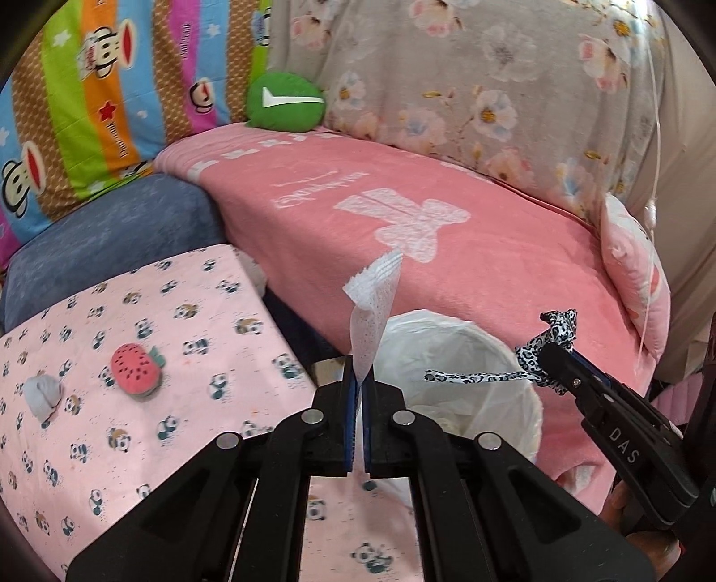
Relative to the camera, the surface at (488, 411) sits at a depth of three hundred forty-seven millimetres.
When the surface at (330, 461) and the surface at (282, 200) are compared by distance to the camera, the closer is the surface at (330, 461).
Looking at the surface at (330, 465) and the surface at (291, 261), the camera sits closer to the surface at (330, 465).
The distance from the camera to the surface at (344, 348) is five hundred thirty-eight millimetres.
